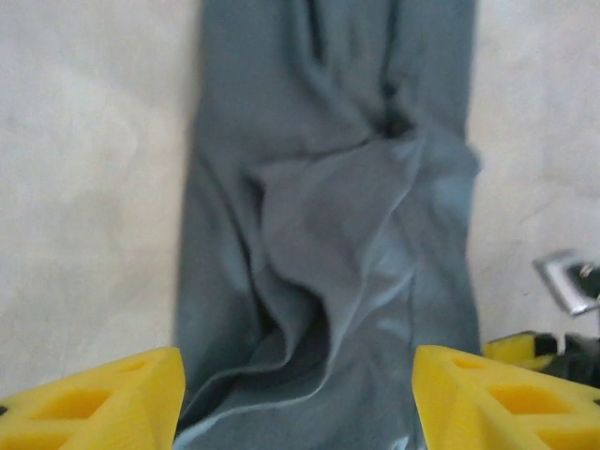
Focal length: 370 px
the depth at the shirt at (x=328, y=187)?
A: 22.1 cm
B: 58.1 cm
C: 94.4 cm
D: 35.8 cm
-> A
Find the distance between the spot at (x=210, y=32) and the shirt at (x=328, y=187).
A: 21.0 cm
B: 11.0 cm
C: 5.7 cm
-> B
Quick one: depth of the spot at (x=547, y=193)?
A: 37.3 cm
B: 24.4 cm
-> A
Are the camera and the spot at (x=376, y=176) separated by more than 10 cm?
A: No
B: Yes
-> B
